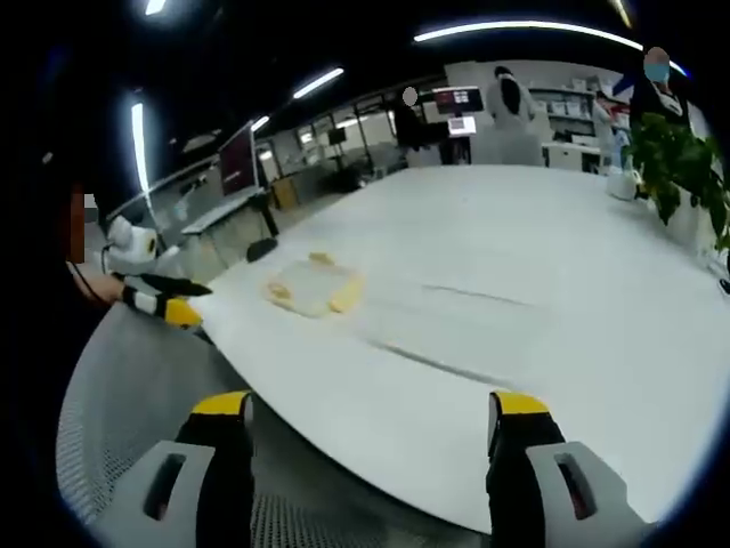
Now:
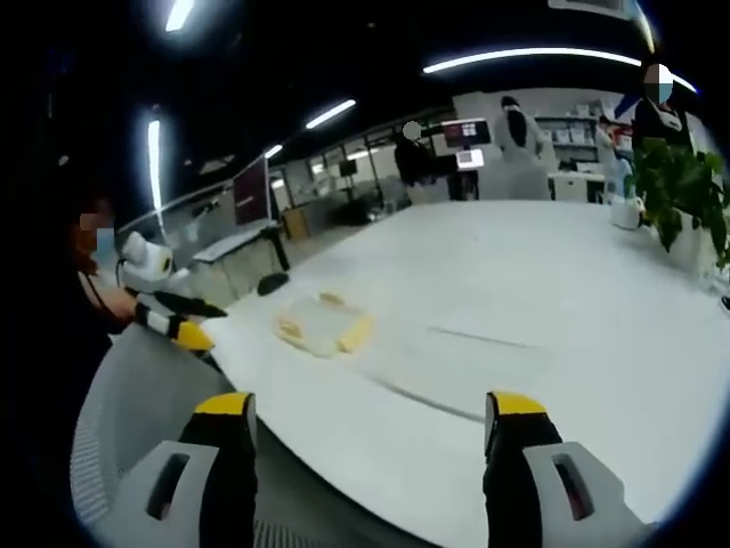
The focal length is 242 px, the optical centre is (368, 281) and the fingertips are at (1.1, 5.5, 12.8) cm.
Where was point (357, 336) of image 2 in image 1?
[349, 296]
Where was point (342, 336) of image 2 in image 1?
[333, 297]
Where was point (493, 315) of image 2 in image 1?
[488, 273]
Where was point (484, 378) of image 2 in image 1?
[481, 337]
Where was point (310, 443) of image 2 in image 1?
[304, 411]
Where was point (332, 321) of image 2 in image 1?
[322, 283]
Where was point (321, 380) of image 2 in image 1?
[312, 342]
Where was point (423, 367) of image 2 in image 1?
[418, 324]
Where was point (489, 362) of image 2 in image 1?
[486, 319]
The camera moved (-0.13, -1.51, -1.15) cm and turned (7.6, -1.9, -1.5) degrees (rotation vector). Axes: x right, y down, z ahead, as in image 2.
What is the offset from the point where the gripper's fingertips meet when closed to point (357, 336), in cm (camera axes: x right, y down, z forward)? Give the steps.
Match in image 1: (349, 296)
Lens distortion: small
Without the rotation = (349, 296) rotated by (-7.6, 1.9, 1.5) degrees = (356, 328)
Parallax in y = 328 − 336 = -8 px, too small to triangulate
Depth by eye ≈ 34.1 cm
Right of the camera ≈ -1.6 cm
Down from the camera ≈ 7.9 cm
Offset = (right, down, depth) − fingertips = (-1.6, 7.9, 34.1) − (1.1, 5.5, 12.8) = (-2.7, 2.4, 21.3) cm
Between the fingers? no
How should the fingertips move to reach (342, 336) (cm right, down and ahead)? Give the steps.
Match in image 1: (333, 297)
Lens distortion: small
Without the rotation = (333, 297) rotated by (-7.6, 1.9, 1.5) degrees = (340, 329)
Parallax in y = 329 − 336 = -7 px, too small to triangulate
Depth by eye ≈ 34.5 cm
Right of the camera ≈ -3.8 cm
Down from the camera ≈ 8.0 cm
Offset = (right, down, depth) − fingertips = (-3.8, 8.0, 34.5) − (1.1, 5.5, 12.8) = (-4.9, 2.5, 21.7) cm
Between the fingers? no
